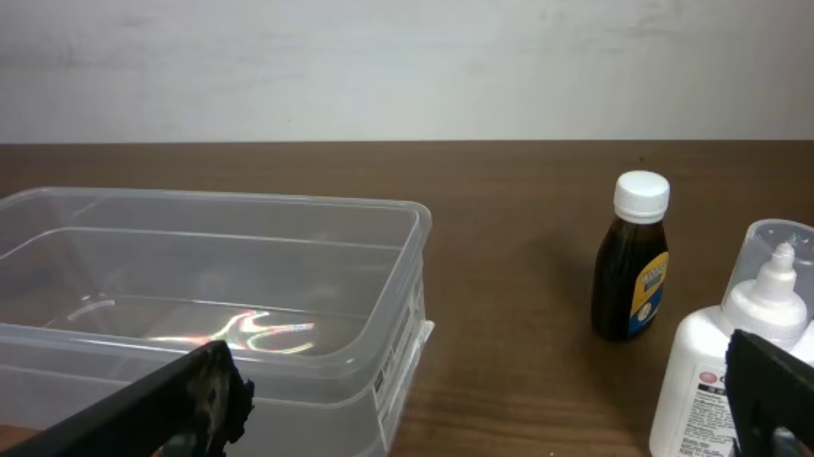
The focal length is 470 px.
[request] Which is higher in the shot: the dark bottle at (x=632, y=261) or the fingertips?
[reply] The dark bottle at (x=632, y=261).
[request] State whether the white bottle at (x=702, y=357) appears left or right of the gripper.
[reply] Right.
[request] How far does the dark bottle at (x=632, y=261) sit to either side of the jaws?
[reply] 10.3 cm right.
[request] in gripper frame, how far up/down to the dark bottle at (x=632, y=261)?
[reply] 8.5 cm down.
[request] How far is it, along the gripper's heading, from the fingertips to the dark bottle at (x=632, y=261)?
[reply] Roughly 17.2 cm.
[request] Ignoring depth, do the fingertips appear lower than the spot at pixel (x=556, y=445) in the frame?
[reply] No.
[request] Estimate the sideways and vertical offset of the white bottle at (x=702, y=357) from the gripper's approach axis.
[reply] 9.9 cm right; 7.1 cm down.
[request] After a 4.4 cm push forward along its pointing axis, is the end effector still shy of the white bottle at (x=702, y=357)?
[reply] Yes.
